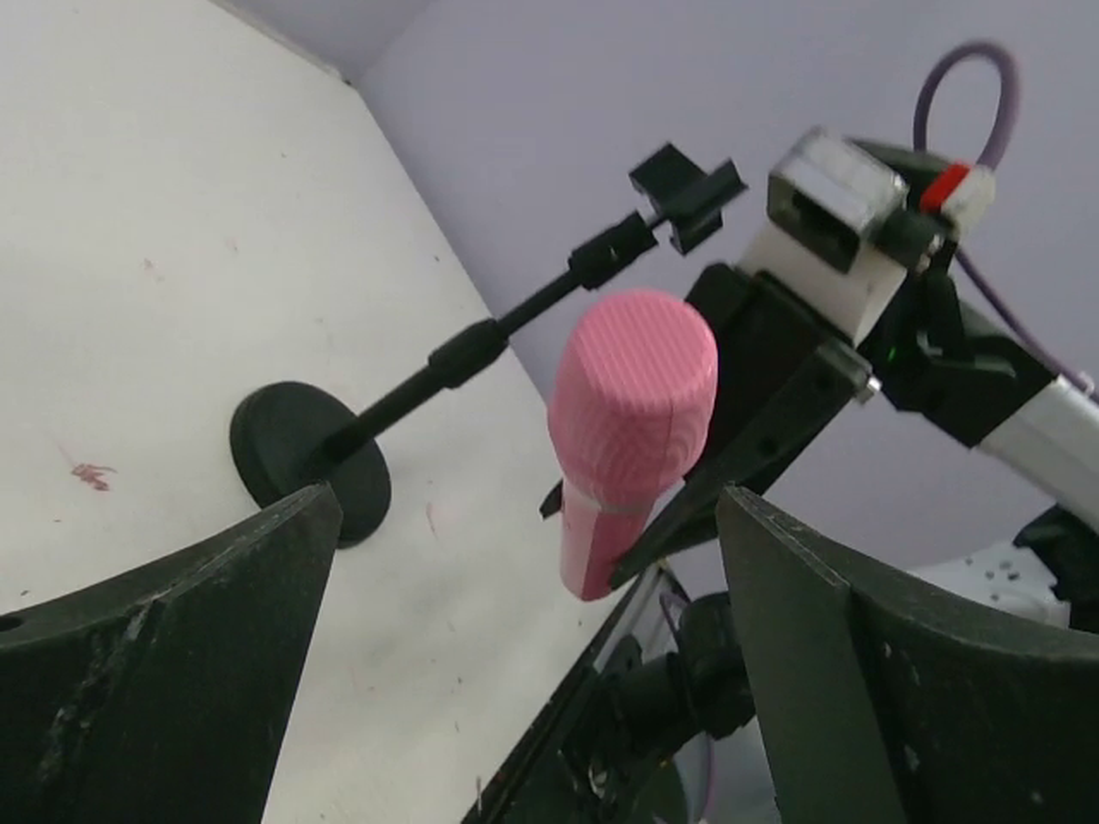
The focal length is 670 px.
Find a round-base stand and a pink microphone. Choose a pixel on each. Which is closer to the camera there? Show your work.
Round-base stand: pixel (280, 424), depth ≈ 38.5 cm
Pink microphone: pixel (631, 407), depth ≈ 16.2 cm
Compare the depths: 16.2 < 38.5
Answer: pink microphone
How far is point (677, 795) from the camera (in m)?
0.564
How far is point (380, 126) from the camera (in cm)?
89.7
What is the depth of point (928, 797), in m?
0.070
